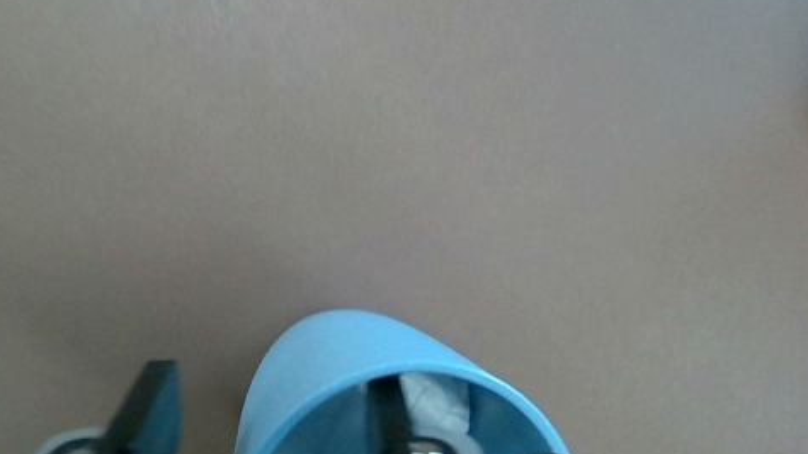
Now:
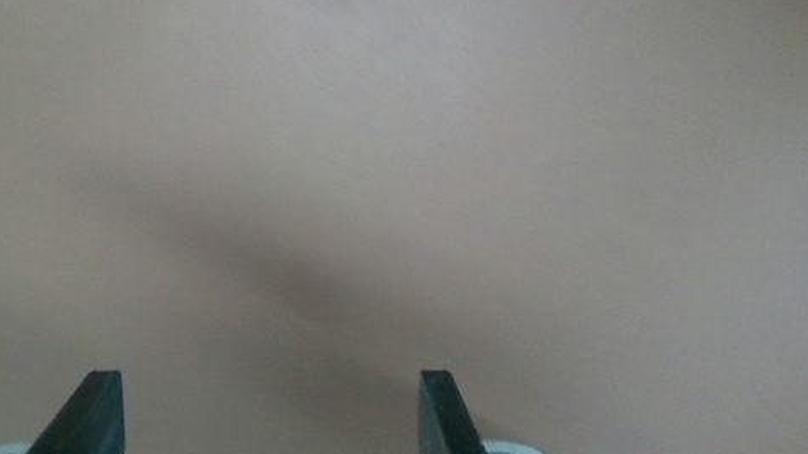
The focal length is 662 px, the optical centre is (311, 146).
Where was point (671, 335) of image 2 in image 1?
[462, 53]
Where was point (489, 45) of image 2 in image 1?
out of view
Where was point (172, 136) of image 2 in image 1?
out of view
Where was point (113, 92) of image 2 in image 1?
out of view
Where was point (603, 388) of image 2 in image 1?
[335, 122]
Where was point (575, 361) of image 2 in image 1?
[297, 65]
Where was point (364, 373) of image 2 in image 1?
out of view
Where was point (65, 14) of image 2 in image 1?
out of view
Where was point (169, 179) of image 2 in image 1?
out of view
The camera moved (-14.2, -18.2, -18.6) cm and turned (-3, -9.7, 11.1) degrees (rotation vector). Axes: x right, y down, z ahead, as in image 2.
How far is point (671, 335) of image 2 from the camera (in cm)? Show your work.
Same point in image 1: (462, 53)
Lens distortion: small
Corrected for the turn = (462, 53) rotated by (3, 9.7, -11.1) degrees = (561, -29)
Parallax in y = -29 − 335 = -364 px
Pixels from centre = -29 − 146 = -175 px
Depth = (focal length × move down − pixels from centre × move ahead) / parallax = (662 × (-18.2) − (-175) × (-18.6)) / (-364) = (-12048.4 − 3255) / (-364) = -15303.4 / (-364) = 42.0 cm
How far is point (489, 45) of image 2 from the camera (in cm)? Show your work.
Same point in image 1: out of view, so can't triangulate
Depth by eye ≈ 41.3 cm
